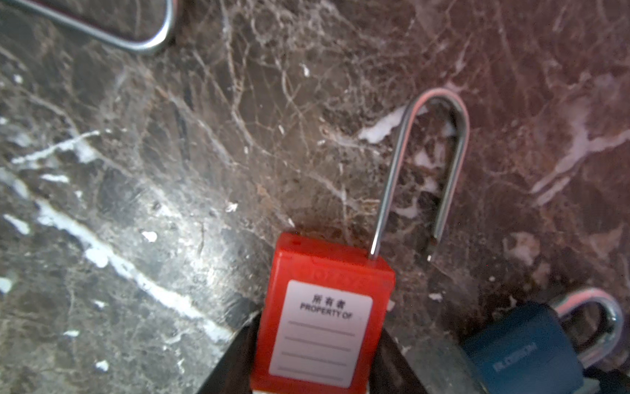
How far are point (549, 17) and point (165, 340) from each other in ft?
0.595

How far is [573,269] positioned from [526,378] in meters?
0.047

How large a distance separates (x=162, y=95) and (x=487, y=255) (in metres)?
0.135

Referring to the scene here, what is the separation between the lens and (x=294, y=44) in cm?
8.4

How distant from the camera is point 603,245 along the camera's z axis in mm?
106

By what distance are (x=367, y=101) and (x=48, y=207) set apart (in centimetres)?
11.8

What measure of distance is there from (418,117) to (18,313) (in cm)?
16.3

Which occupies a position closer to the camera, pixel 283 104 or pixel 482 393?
pixel 283 104

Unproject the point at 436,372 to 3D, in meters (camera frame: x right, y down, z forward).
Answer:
(0.052, 0.071, 0.109)

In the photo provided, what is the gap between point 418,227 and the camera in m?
0.098

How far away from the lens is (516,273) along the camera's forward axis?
105mm

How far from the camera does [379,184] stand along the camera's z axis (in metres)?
0.094

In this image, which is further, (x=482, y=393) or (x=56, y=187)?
(x=482, y=393)

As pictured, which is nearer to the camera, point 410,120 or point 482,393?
point 410,120

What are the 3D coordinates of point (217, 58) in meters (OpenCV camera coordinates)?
(-0.033, -0.044, 0.083)

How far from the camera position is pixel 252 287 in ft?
0.314

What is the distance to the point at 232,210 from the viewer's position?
91mm

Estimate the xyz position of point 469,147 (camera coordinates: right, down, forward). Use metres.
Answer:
(0.058, -0.017, 0.095)

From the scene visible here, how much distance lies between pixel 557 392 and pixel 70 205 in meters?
0.193

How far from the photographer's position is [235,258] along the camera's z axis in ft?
0.307

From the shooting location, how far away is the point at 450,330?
106 mm
